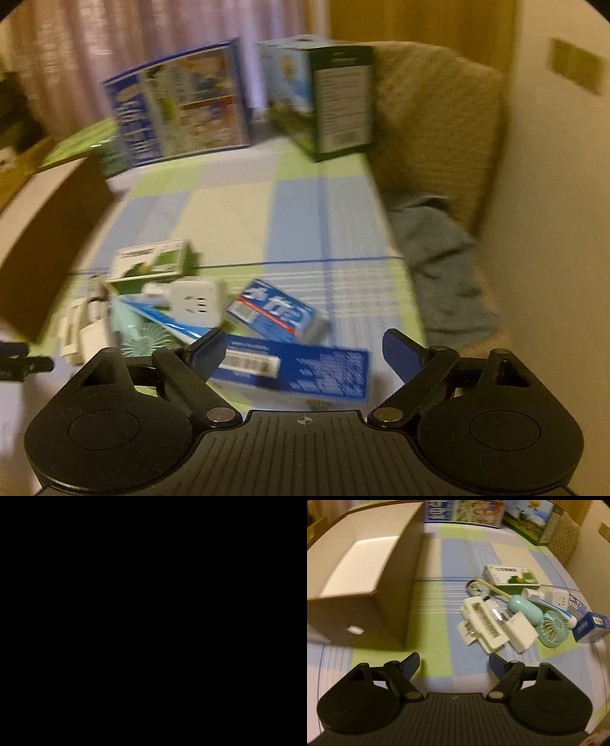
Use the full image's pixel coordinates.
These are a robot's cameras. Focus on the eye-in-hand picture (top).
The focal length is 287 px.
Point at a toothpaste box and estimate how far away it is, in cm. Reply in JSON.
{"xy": [274, 309], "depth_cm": 26.3}
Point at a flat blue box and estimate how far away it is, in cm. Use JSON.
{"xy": [293, 366], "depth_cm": 19.1}
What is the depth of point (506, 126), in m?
0.58
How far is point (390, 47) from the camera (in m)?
0.46
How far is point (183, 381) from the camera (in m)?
0.07
